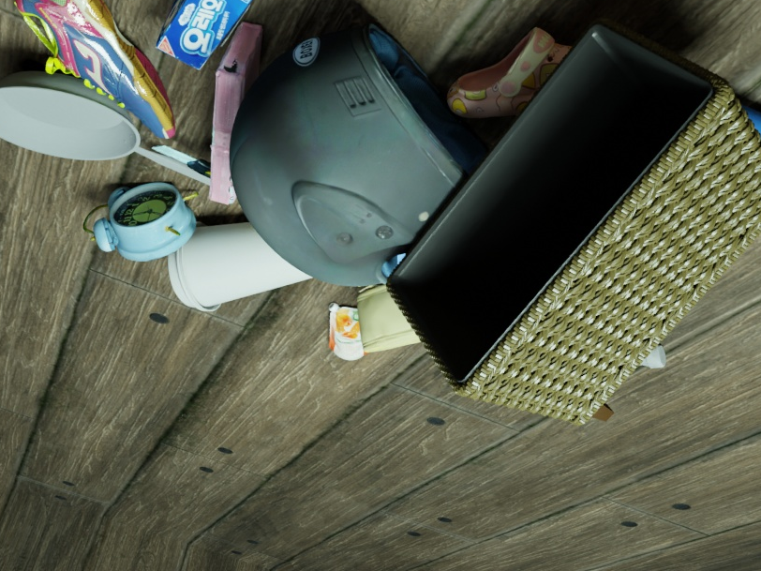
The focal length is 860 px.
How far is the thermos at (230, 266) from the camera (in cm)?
122.8
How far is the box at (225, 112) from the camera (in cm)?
101.6
